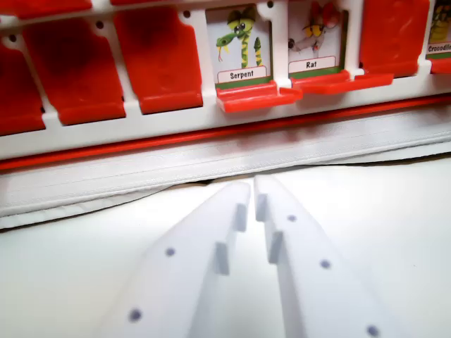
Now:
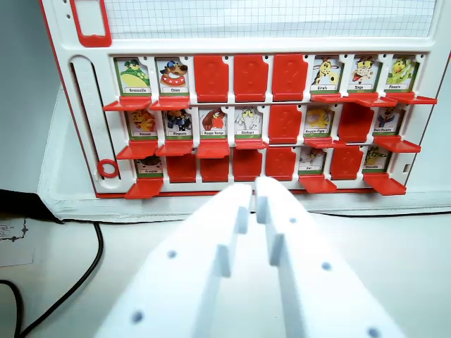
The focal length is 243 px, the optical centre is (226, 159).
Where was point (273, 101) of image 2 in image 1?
out of view
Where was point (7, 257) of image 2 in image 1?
out of view
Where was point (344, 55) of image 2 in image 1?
out of view
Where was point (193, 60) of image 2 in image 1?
out of view
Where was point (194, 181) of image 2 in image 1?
[41, 125]
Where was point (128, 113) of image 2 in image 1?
out of view
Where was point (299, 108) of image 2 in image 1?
out of view
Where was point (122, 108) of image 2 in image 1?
out of view
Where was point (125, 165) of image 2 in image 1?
out of view
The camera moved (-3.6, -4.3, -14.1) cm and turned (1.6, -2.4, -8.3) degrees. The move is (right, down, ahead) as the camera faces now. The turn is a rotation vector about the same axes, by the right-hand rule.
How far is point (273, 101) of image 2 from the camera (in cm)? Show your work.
Match in image 1: out of view, so can't triangulate
Depth by eye ~ 21.2 cm
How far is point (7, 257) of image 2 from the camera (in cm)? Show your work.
Match in image 1: out of view, so can't triangulate
Depth by eye ~ 24.1 cm
